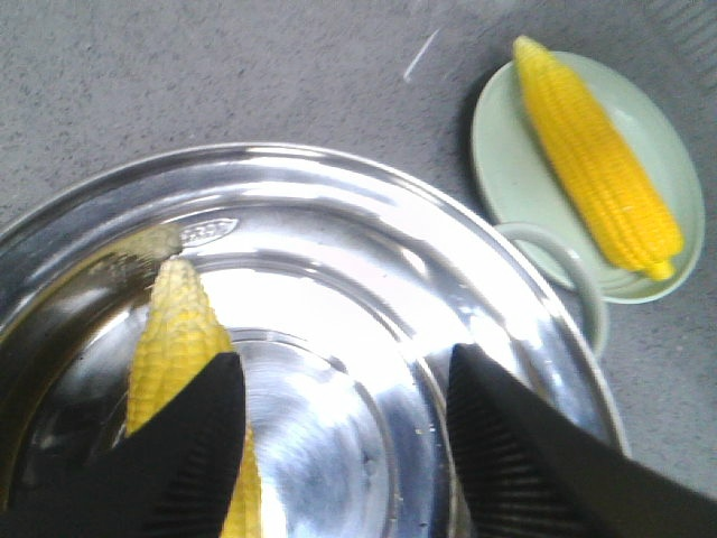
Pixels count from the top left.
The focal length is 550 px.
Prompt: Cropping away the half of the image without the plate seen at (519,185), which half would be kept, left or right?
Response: right

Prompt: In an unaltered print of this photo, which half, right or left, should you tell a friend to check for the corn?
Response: right

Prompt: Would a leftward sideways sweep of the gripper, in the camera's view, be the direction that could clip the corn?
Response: no

